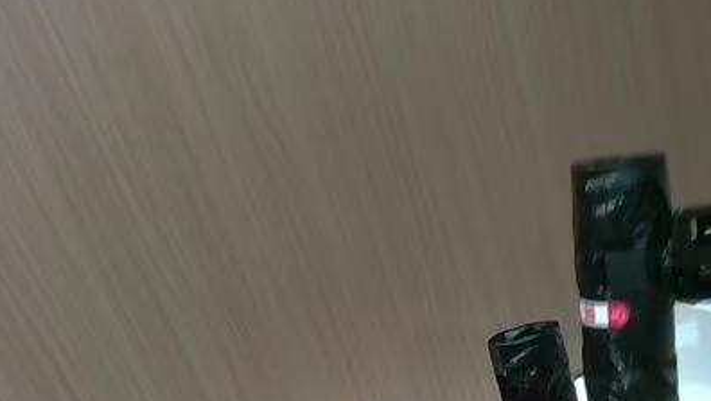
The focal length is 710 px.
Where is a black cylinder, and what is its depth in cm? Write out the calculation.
Position in the image: (623, 213)
Endpoints: (584, 329), (671, 325)
Apparent span = √((671 − 584)² + (329 − 325)²) = 87 px
Real span ≈ 3.8 cm
Depth = focal length × real span ÷ apparent span = 710 × 3.8 ÷ 87 = 31.0 cm
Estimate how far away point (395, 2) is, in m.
0.551
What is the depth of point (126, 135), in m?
0.484
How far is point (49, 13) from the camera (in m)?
0.451
